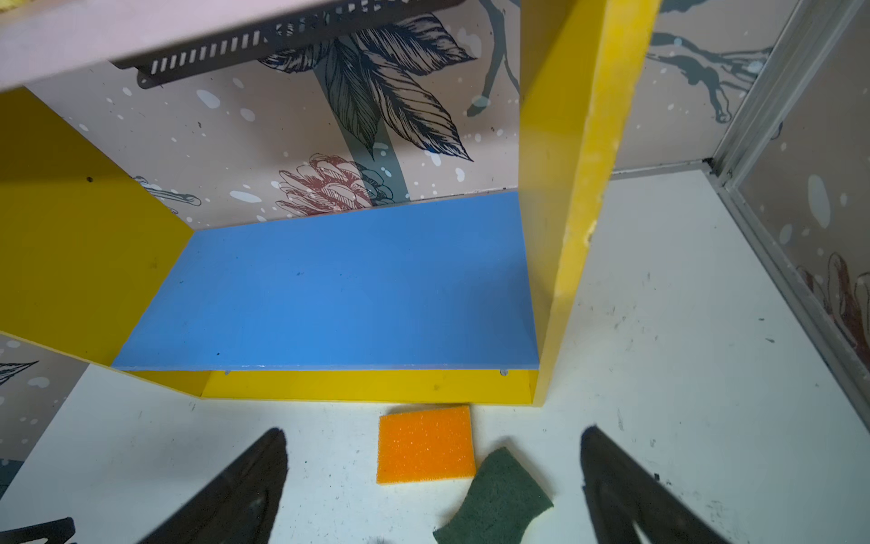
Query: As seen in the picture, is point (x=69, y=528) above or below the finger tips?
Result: below
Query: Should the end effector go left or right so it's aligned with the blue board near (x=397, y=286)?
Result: left
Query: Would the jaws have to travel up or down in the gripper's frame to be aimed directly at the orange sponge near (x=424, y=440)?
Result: down
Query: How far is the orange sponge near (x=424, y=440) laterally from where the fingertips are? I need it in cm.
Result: left 1.2 cm
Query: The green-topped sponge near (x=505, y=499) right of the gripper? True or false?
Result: true
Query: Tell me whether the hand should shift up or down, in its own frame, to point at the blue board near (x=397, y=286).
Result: down
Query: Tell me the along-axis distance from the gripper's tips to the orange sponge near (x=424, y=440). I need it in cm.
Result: 17.6 cm
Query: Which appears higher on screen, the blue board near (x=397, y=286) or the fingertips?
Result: the blue board near (x=397, y=286)
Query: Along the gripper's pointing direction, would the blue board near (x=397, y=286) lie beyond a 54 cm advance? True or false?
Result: false
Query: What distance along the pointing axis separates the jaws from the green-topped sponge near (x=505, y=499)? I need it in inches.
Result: 4.7 in
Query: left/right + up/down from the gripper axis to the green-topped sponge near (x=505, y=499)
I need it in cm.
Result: right 7.3 cm, down 24.9 cm
